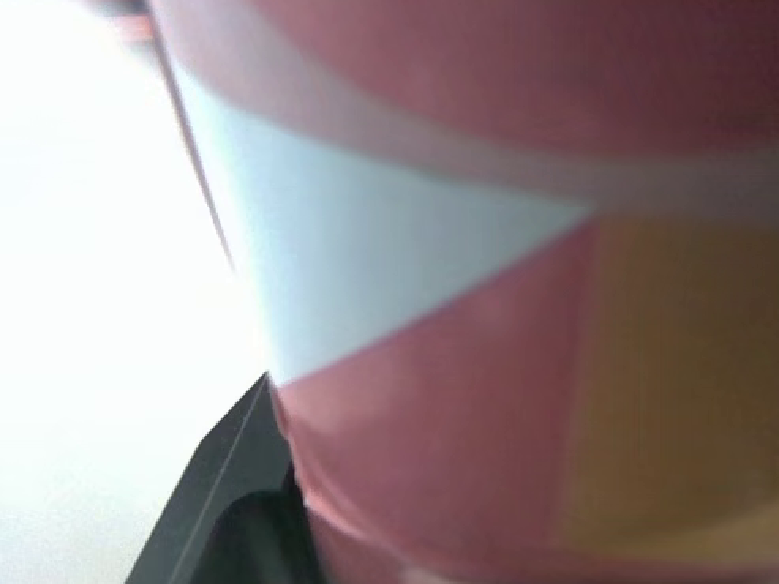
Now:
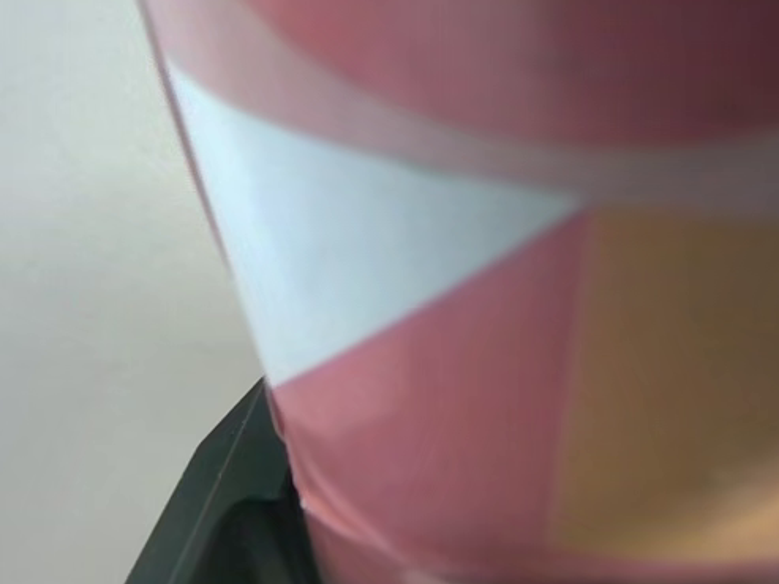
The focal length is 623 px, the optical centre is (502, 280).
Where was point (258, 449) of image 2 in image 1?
on the gripper
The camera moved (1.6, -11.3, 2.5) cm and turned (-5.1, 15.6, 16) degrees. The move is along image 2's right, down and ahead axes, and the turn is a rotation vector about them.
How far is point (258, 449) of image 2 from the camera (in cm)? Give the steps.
Same point in image 1: it moves with the camera, so can't triangulate
Depth by eye ≈ 6.7 cm
